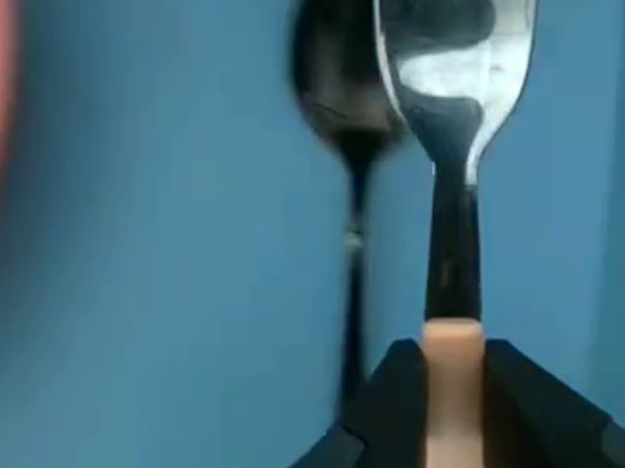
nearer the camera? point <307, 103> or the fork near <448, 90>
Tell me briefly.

That would be the fork near <448, 90>.

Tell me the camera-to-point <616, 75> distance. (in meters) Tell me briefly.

Around 0.168m.

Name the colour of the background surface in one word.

Blue

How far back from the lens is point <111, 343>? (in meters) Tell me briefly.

Close to 0.172m.

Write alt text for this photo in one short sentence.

A dark gripper holds a shiny metal utensil above a blue surface where a dark spoon lies.

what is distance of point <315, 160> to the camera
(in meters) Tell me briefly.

Somewhere near 0.172m.

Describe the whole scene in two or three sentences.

A dark gripper at the bottom holds a metal utensil with a peach-coloured handle, its shiny head cut off by the top of the photo. Behind it, a blurry dark spoon lies on a plain blue surface. Part of a pinkish object shows at the left edge.

